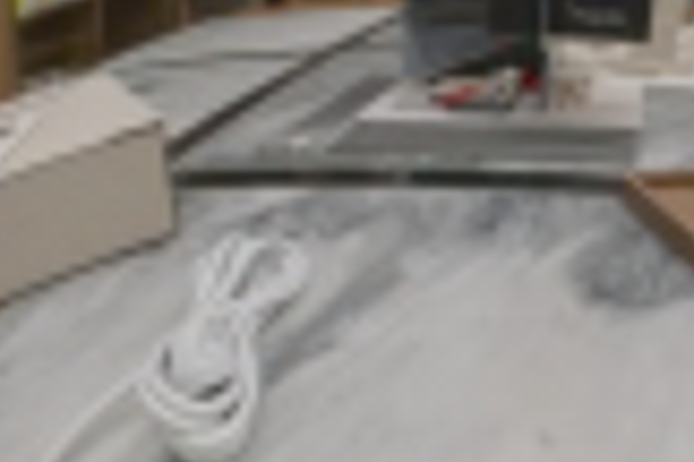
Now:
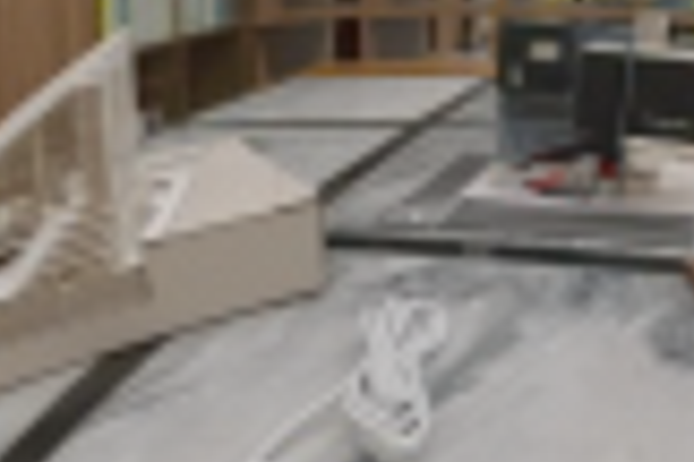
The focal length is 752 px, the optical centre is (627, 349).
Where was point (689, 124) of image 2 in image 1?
[625, 18]
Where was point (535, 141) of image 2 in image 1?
[447, 54]
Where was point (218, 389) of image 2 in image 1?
[27, 370]
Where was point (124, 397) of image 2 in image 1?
out of view
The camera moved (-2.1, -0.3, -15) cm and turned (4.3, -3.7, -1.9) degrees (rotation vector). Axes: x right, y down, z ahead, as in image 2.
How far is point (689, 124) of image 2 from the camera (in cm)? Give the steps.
Same point in image 1: (625, 18)
Lens distortion: too large to triangulate
Depth by eye ≈ 80.9 cm
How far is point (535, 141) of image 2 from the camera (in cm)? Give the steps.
Same point in image 1: (447, 54)
Lens distortion: too large to triangulate
Depth by eye ≈ 97.6 cm
